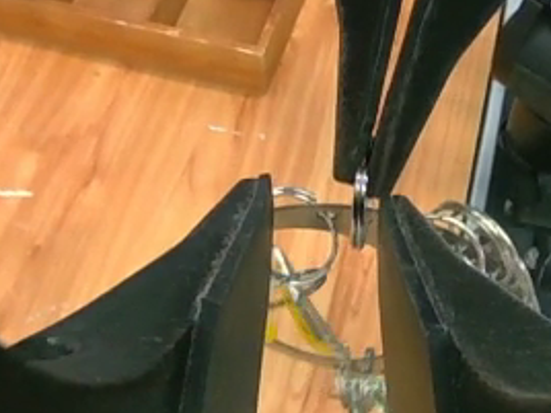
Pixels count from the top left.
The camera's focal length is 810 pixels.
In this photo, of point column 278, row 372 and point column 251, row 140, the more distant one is point column 251, row 140.
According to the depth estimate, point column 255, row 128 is 0.57 meters from the camera.
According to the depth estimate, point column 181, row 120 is 0.57 meters from the camera.
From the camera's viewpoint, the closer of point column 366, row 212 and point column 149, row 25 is point column 366, row 212.
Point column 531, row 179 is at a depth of 0.53 meters.
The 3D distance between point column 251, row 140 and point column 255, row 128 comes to 0.01 meters.
